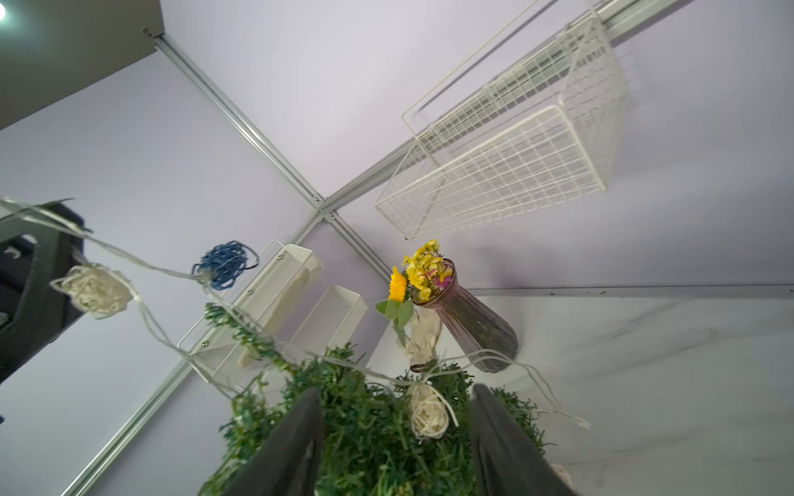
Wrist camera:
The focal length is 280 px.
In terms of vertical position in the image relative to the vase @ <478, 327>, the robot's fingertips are further down.
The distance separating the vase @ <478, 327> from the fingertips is 446 mm.
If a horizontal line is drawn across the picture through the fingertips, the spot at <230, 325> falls above it.
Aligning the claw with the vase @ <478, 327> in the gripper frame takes 152 mm right and 266 mm down.
